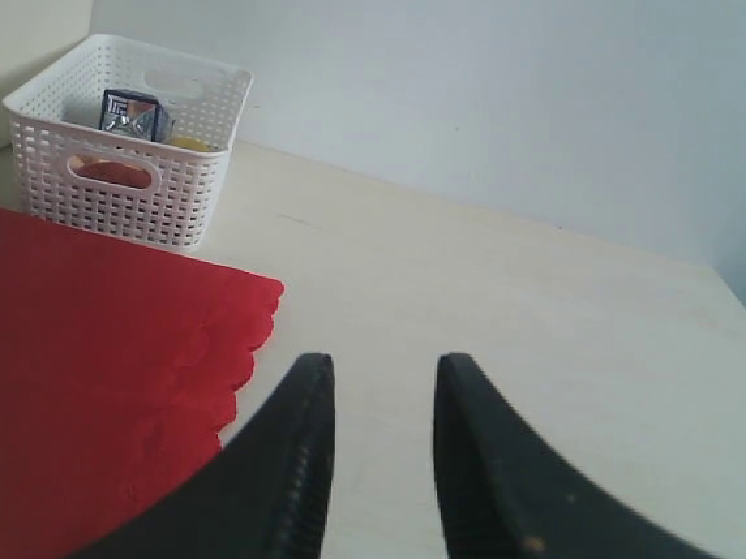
What is the remaining forward travel for the fingers to reach the white lattice basket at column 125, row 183?
(A) 33.3 cm (B) 67.7 cm
(A) 33.3 cm
To get my fingers lined up with the white lattice basket, which way and how far do I move sideways?
(A) 17.6 cm to the right (B) 17.6 cm to the left
(B) 17.6 cm to the left
